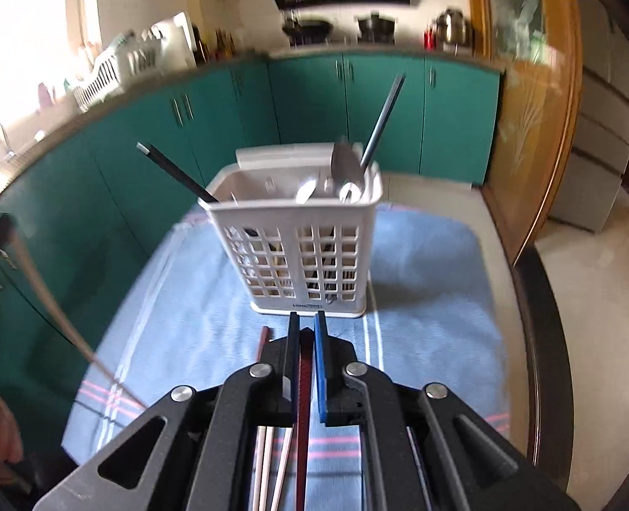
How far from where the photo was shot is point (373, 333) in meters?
0.274

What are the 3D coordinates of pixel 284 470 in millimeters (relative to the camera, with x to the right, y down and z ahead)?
(-26, 198, 176)

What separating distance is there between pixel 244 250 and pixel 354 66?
50.18 inches

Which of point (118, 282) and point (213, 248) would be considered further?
point (118, 282)

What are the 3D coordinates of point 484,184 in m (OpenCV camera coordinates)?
(1.026, -0.423, 1.268)

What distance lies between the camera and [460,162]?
1239 millimetres

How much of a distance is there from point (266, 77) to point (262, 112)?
21.7cm

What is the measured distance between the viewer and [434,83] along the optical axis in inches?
38.55

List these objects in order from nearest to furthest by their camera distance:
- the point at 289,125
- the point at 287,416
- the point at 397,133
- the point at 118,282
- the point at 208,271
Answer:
the point at 287,416, the point at 208,271, the point at 118,282, the point at 397,133, the point at 289,125

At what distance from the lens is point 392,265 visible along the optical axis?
1.094 ft

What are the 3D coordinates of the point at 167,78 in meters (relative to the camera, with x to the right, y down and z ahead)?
(-0.456, -0.556, 0.570)

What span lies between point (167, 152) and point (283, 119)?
85.9cm

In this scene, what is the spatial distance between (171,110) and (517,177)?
1402 mm

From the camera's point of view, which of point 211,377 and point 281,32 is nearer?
point 211,377

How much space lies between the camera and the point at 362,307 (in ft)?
0.914

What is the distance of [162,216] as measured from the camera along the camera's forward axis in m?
0.714

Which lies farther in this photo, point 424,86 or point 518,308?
point 424,86

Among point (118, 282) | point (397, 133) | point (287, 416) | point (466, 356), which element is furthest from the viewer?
point (397, 133)

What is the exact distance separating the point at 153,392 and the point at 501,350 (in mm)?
416

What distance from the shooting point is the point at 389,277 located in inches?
12.66

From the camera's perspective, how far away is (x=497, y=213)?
1.089 meters

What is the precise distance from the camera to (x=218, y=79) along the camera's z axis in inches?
31.82

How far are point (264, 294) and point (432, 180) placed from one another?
1433 millimetres
